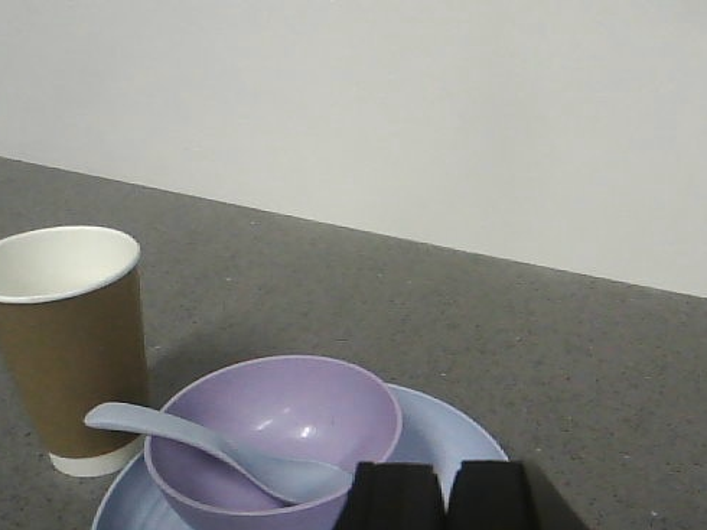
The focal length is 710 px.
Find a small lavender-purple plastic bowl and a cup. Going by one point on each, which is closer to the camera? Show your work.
Small lavender-purple plastic bowl: at (273, 448), depth ≈ 43.5 cm
Cup: at (67, 347), depth ≈ 37.9 cm
Depths: 37.9 < 43.5
Answer: cup
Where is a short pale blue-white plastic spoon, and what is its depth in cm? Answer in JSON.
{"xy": [201, 445], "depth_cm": 37.6}
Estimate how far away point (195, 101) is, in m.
0.764
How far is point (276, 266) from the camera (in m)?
0.677
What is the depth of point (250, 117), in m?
0.750
